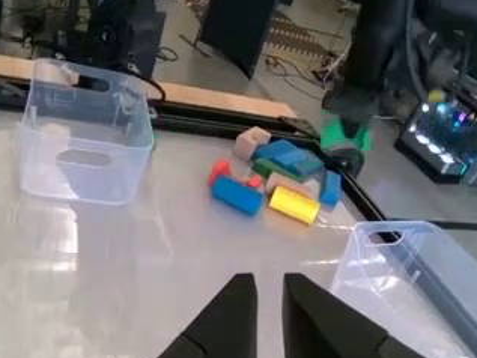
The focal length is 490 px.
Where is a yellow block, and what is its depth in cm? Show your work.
Location: (289, 202)
Edges: (272, 195), (316, 214)
Span in pixels = sqrt((316 - 272)**2 + (214 - 195)**2) = 48 px
Actual span ~ 6.2 cm
Depth = focal length * actual span / span in pixels = 490 * 6.2 / 48 = 63.3 cm
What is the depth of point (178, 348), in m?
0.070
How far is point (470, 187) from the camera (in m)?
3.261
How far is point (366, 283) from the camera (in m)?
0.571
